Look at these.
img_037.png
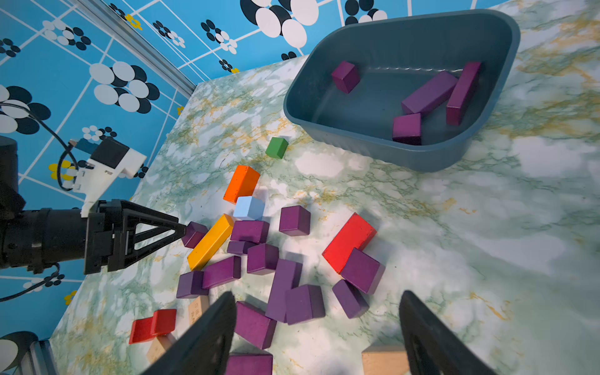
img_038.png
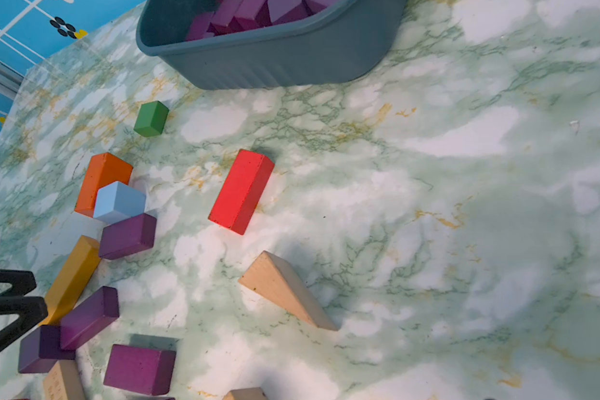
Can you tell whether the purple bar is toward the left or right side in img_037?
right
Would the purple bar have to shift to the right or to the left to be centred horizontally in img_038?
right
